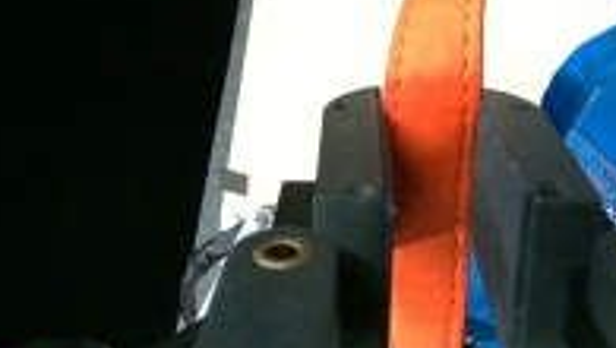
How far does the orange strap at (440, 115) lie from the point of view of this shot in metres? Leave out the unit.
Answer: 0.106
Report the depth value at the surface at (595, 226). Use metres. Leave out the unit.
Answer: 0.076
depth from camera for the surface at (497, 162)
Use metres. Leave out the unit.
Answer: 0.090
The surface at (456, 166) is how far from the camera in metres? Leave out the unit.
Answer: 0.108
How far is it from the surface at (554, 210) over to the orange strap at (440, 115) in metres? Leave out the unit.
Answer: 0.034
